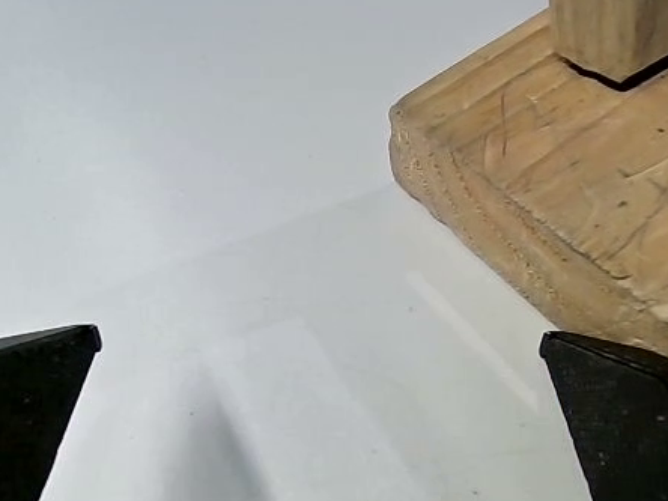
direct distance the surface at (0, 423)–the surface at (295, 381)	6 cm
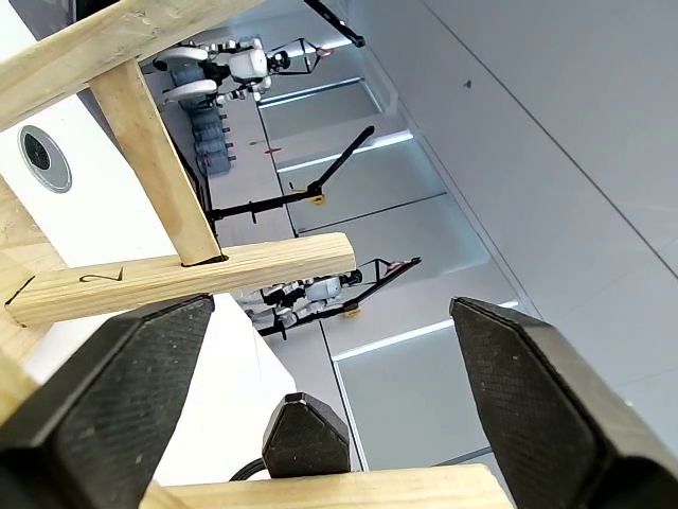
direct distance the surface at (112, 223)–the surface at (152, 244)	7 cm
